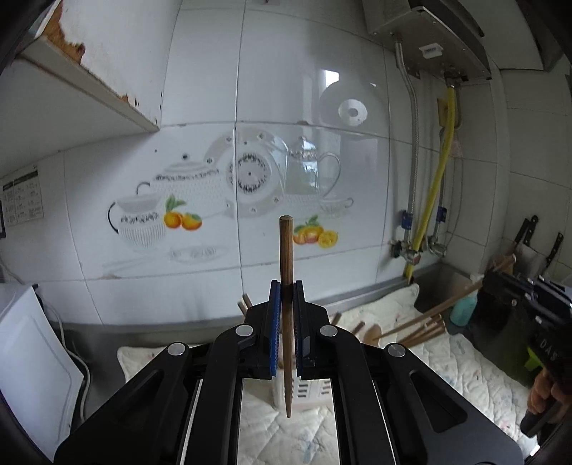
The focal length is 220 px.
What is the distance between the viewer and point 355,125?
0.388 meters

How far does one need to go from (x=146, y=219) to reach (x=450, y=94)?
698 mm

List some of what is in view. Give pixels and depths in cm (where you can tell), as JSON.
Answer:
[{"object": "white appliance", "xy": [32, 358]}, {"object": "brown wooden chopstick", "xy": [286, 250], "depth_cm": 11.7}, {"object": "quilted white cloth", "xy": [465, 361]}, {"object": "white slotted utensil holder", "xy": [304, 390], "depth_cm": 28.2}]

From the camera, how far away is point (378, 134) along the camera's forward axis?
1.354ft

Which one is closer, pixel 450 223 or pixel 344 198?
pixel 344 198

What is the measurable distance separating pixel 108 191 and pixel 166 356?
0.345 metres

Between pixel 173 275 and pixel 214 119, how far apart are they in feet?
0.897

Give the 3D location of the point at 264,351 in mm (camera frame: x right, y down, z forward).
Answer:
(-9, 44, 73)

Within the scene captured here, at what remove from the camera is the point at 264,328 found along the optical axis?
84mm

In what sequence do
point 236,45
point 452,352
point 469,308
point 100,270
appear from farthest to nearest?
point 469,308
point 452,352
point 100,270
point 236,45

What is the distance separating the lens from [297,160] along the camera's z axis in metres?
0.371

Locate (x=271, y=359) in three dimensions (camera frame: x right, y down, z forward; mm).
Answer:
(-6, 46, 70)

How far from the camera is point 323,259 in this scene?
448 millimetres

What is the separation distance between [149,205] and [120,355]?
1.061 feet

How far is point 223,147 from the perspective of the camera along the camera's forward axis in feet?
1.056

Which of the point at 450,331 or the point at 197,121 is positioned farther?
the point at 450,331

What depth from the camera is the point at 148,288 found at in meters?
0.337

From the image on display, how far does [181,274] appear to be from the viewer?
354mm
